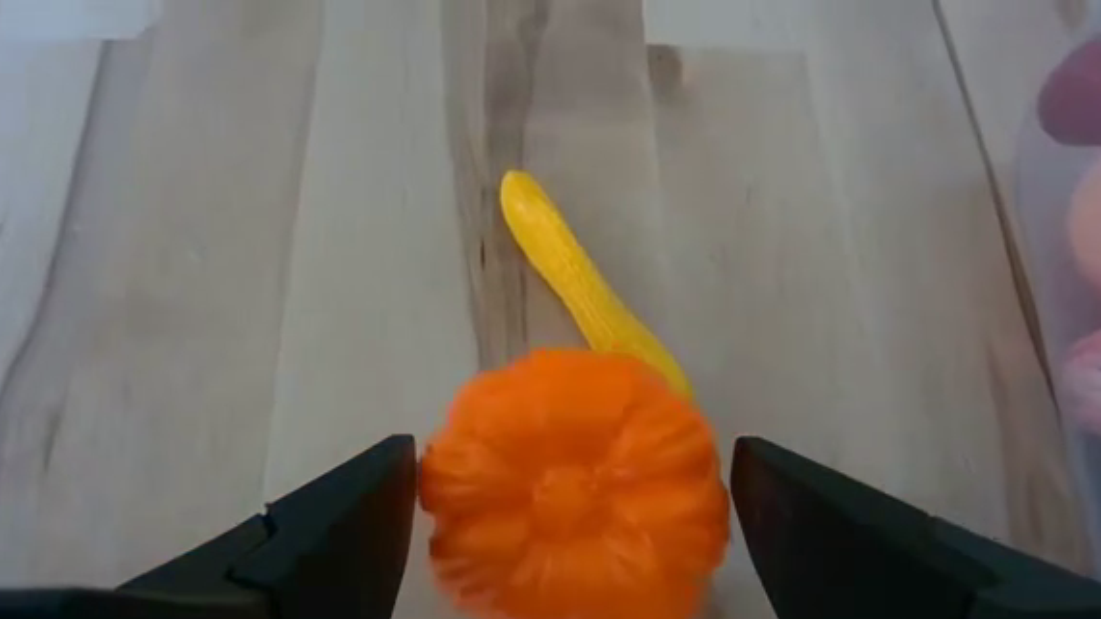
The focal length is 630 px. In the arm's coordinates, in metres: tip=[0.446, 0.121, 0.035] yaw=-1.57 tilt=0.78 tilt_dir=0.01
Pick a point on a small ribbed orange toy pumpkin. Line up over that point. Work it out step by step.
Small ribbed orange toy pumpkin: at (571, 506)
Spot straight below the gripper: (577, 462)
Error right in the image ≈ -0.002 m
Error up in the image ≈ -0.009 m
Image right, in the arm's axes = (cos(yaw), sin(yaw)) = (cos(-1.57), sin(-1.57)) = (0.001, -1.000)
Image up, in the arm's axes = (-sin(yaw), cos(yaw)) = (1.000, 0.001)
Move = error right × image right + error up × image up = -0.002 × (0.001, -1.000) + (-0.009) × (1.000, 0.001) = (-0.009, 0.002) m
Goal = tip + move = (0.446, 0.121) + (-0.009, 0.002) = (0.437, 0.123) m
Distance to move = √((-0.009)² + 0.002²) = 0.009 m
Lined up already (within 0.02 m)? 0.009 < 0.02, so yes
